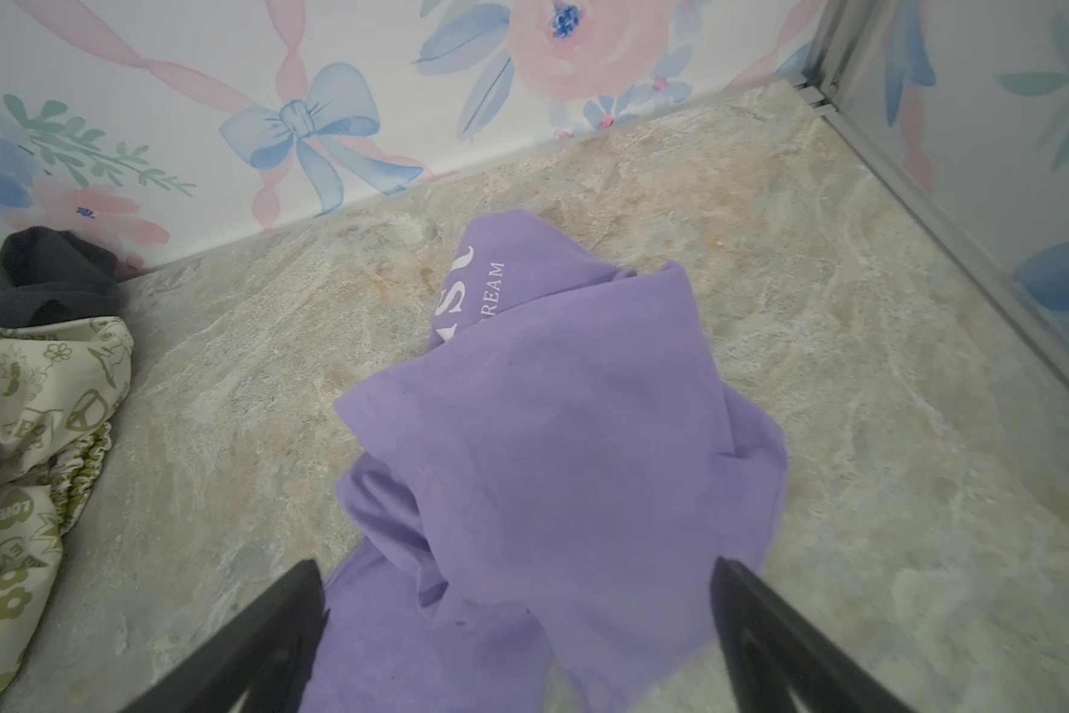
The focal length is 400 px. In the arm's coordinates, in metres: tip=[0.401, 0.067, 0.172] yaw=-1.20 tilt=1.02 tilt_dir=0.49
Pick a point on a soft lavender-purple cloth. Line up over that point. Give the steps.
Soft lavender-purple cloth: pixel (551, 488)
Where the gripper would land: (563, 596)
Offset right in the image ≈ -0.002 m
Offset up in the image ≈ 0.043 m
Image right, in the arm's axes = (cos(yaw), sin(yaw)) = (cos(-1.20), sin(-1.20)) = (0.362, -0.932)
Image up, in the arm's axes = (-sin(yaw), cos(yaw)) = (0.932, 0.362)
Move = offset right × image right + offset up × image up = -0.002 × (0.362, -0.932) + 0.043 × (0.932, 0.362) = (0.039, 0.017) m
Target = tip + move = (0.401, 0.067) + (0.039, 0.017) = (0.440, 0.084) m
Distance to move = √(0.039² + 0.017²) = 0.043 m
Lined up already (within 0.02 m)? 0.043 ≥ 0.02, so no
